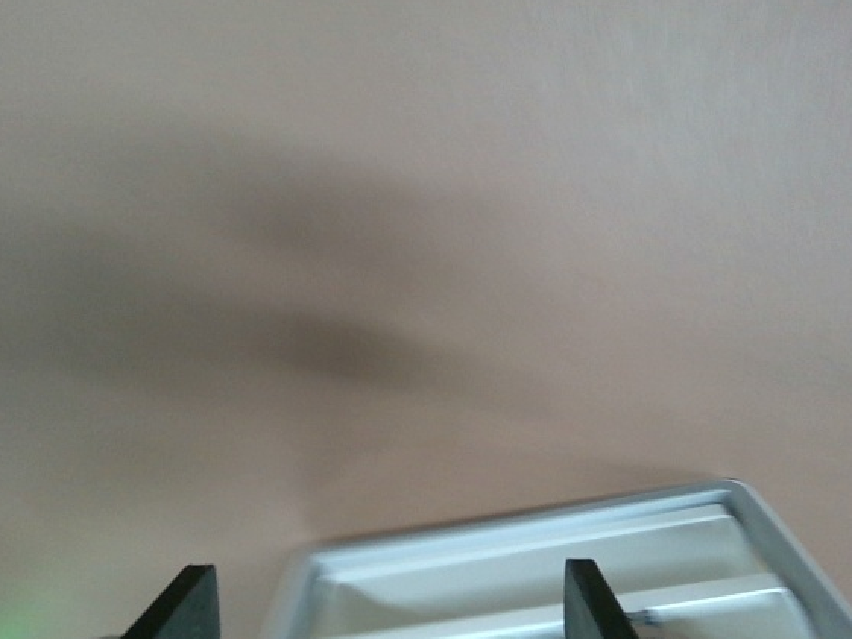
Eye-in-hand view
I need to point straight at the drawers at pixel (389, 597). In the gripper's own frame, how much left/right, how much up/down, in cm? 1.7 cm to the left, then 11.0 cm down.
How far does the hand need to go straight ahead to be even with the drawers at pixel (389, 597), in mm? Approx. 198 mm.
